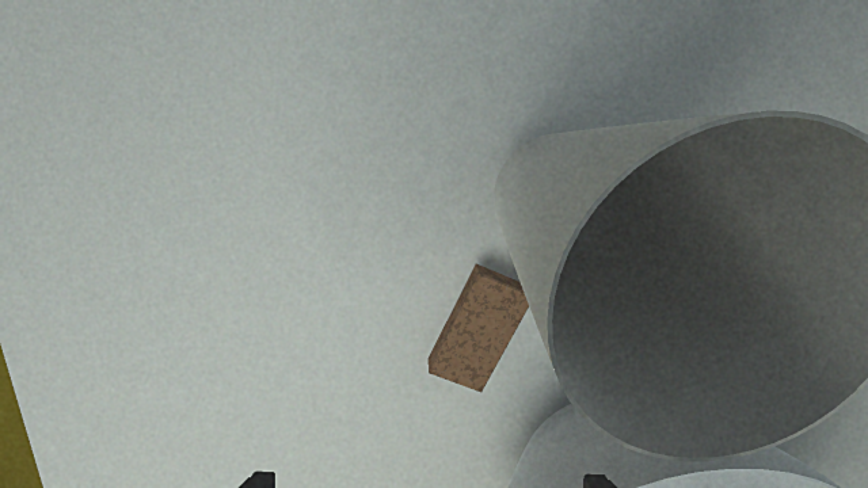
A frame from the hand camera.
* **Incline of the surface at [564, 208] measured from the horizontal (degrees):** 86°
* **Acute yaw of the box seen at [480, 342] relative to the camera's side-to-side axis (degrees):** 66°
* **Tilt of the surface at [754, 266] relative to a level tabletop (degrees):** 85°
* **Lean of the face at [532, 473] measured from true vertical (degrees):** 21°
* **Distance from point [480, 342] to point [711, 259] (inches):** 4 in
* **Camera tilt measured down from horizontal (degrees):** 73°
